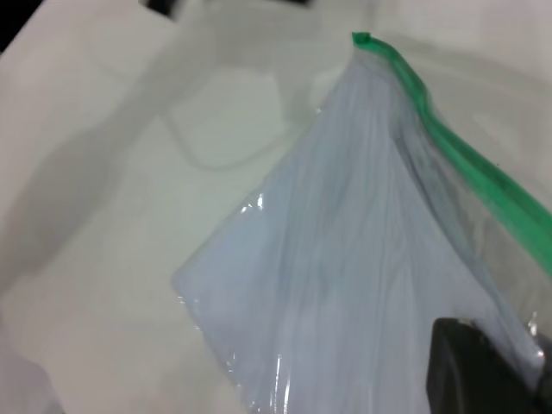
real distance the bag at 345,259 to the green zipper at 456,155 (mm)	90
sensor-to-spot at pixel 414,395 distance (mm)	279
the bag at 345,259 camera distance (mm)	326
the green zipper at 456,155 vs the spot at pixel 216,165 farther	spot at pixel 216,165
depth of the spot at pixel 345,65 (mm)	392
